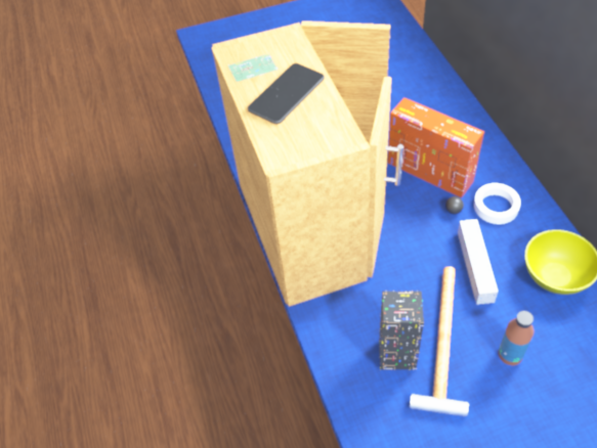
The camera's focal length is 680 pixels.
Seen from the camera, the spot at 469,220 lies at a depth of one hundred fifty-four centimetres.
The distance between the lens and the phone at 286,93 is one hundred twenty-seven centimetres.
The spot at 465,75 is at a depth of two hundred twenty-four centimetres.
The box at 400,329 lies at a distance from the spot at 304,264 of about twenty-five centimetres.
